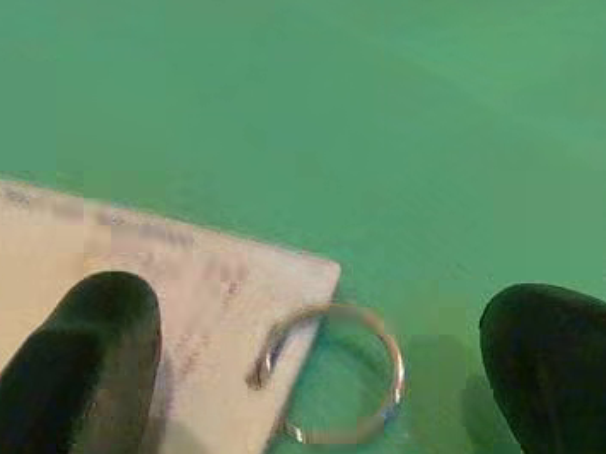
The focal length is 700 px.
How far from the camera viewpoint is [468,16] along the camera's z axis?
0.756ft

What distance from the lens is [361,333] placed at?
130mm

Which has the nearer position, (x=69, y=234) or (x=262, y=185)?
(x=69, y=234)

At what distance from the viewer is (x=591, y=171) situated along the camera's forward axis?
0.577 feet

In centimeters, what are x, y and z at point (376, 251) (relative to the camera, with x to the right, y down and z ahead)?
(1.6, 0.6, 15.2)

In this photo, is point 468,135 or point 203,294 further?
point 468,135

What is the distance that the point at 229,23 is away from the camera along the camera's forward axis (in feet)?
0.740

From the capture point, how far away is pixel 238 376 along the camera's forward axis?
11.6cm

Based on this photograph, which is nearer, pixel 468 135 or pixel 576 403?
pixel 576 403

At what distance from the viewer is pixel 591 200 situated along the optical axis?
0.169 meters

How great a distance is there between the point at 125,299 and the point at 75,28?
0.516ft

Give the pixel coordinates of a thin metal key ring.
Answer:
(335, 374)

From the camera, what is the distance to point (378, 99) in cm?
19.5

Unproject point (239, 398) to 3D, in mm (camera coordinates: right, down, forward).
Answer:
(-10, 28, 113)

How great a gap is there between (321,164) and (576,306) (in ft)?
0.303

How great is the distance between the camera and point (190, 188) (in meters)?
0.168

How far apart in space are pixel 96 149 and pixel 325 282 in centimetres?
8.0

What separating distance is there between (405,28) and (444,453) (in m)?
0.151

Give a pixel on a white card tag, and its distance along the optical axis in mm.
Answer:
(11,273), 135 mm
